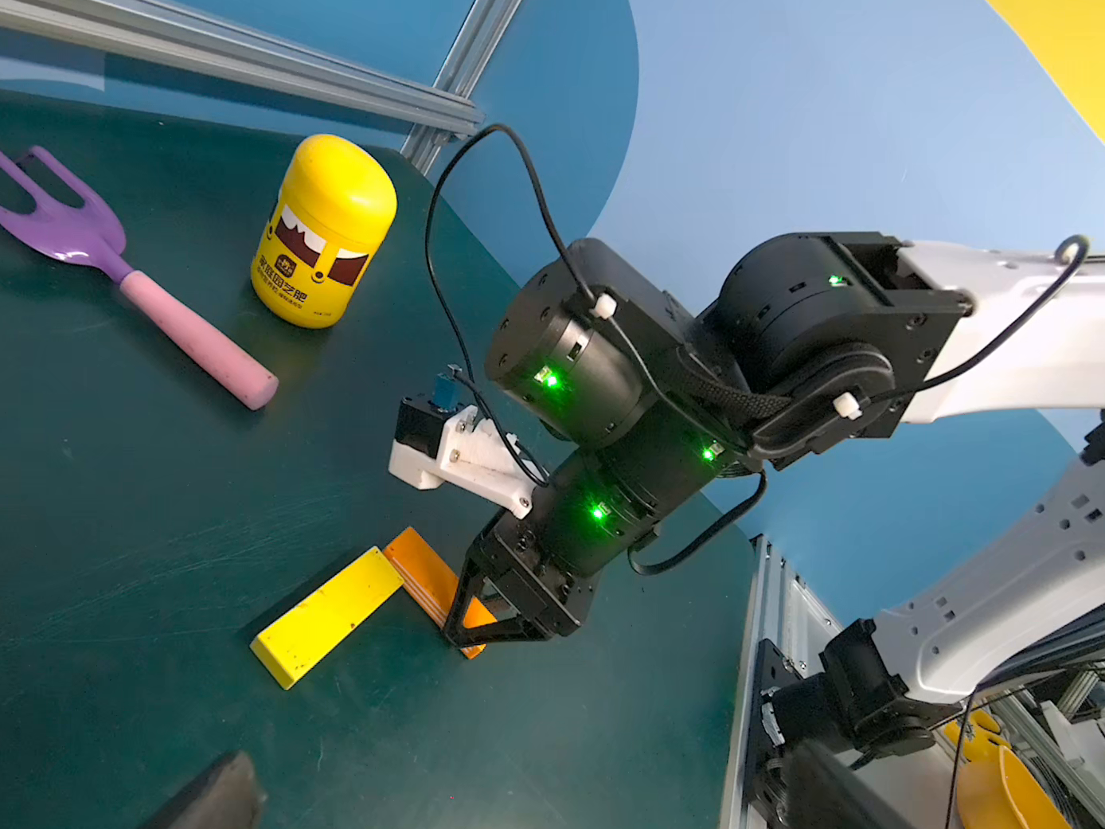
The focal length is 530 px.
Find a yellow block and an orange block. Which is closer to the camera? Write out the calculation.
Yellow block: pixel (331, 612), depth: about 28.2 cm
Orange block: pixel (427, 576), depth: about 33.2 cm
Comparison: 28.2 < 33.2
Closer to the camera: yellow block
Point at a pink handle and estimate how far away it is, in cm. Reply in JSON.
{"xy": [208, 346], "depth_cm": 31.6}
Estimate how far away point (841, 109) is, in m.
0.536
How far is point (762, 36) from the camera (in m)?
0.542
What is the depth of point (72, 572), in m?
0.234
